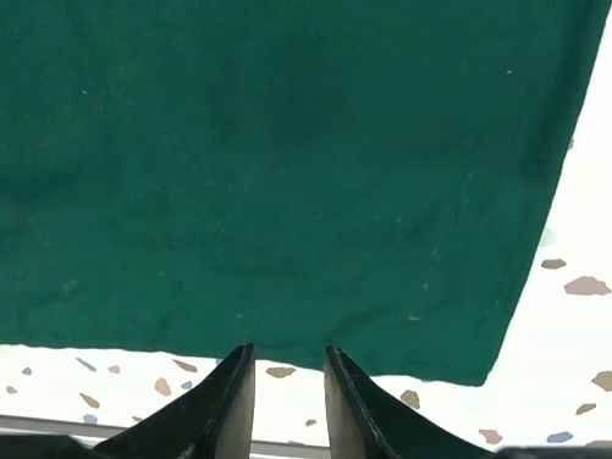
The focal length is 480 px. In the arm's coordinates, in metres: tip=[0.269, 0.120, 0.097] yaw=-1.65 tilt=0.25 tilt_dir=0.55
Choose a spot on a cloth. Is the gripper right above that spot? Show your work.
Cloth: at (296, 175)
Going straight down, the gripper lands at: (318, 218)
Offset right in the image ≈ -0.011 m
Offset up in the image ≈ 0.020 m
Image right, in the arm's axes = (cos(yaw), sin(yaw)) = (cos(-1.65), sin(-1.65)) = (-0.079, -0.997)
Image up, in the arm's axes = (-sin(yaw), cos(yaw)) = (0.997, -0.079)
Move = offset right × image right + offset up × image up = -0.011 × (-0.079, -0.997) + 0.020 × (0.997, -0.079) = (0.021, 0.009) m
New position = tip + move = (0.269, 0.120) + (0.021, 0.009) = (0.290, 0.129) m
Distance to move = √(0.021² + 0.009²) = 0.023 m
Lined up (within 0.02 m)? 0.023 ≥ 0.02, so no
